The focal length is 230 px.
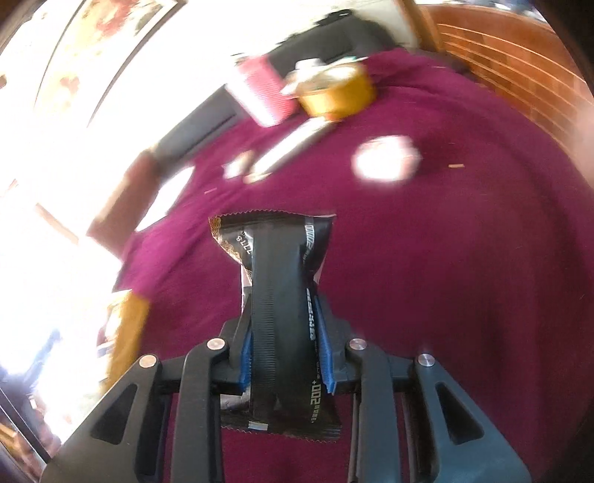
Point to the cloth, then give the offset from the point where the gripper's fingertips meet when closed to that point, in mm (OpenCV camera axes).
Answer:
(463, 260), offset (109, -27, -18)

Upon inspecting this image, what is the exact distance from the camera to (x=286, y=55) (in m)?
0.988

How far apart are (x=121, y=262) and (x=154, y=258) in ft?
0.901

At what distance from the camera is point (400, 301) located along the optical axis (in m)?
0.125

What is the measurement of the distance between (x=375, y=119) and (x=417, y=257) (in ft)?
0.644

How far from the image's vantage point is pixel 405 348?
10.8 cm

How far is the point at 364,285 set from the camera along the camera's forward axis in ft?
0.478

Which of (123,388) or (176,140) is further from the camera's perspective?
(176,140)

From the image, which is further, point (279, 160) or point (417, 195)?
point (279, 160)

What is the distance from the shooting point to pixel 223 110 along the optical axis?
1218 millimetres

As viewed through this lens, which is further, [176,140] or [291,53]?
[176,140]

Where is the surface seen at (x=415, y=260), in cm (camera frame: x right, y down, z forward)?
(8.5, 1.0, 13.2)

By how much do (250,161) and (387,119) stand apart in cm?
23.0

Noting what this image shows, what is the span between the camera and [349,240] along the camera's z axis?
173 millimetres

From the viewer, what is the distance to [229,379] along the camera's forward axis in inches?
2.54

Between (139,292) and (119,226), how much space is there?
1.254m

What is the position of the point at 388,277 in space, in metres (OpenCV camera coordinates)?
(0.067, 0.021, 0.138)

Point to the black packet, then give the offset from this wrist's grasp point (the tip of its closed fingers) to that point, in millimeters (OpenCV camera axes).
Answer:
[278, 297], offset (-4, -14, -34)

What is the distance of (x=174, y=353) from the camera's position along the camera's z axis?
0.716 feet
